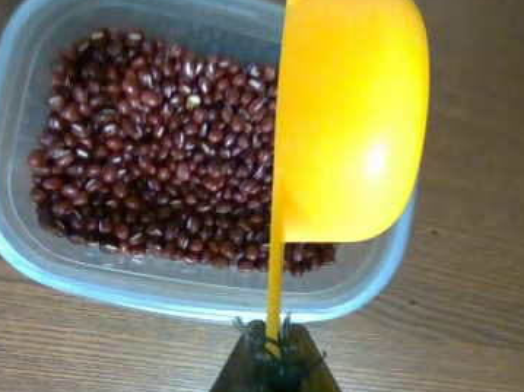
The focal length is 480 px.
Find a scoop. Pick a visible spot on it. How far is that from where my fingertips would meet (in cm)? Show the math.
Where the fingertips would meet: at (281, 346), depth ≈ 9.5 cm
Scoop: at (352, 95), depth ≈ 10.0 cm
Ahead = object depth − fingertip depth = 10.0 − 9.5 = 0.5 cm
Right of the fingertips ≈ 1.5 cm
Down from the fingertips ≈ -5.1 cm
Straight-line distance = √(ahead² + right² + down²) = √(0.5² + 1.5² + (-5.1)²) = 5.3 cm
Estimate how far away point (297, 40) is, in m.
0.101
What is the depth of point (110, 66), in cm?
18.8
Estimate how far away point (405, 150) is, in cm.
10.3
